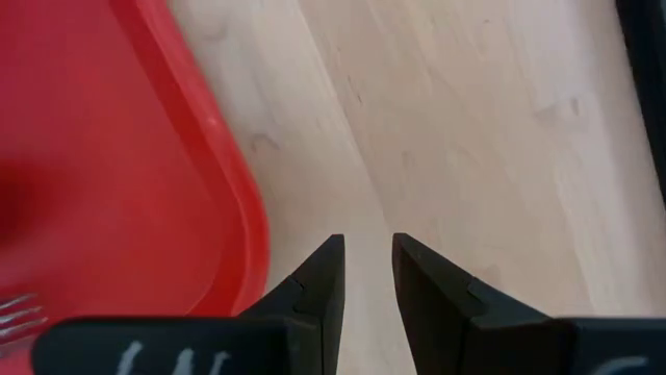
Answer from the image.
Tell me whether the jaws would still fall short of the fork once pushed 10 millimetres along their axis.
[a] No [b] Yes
[b]
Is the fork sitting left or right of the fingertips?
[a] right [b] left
[b]
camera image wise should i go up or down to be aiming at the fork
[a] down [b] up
[a]
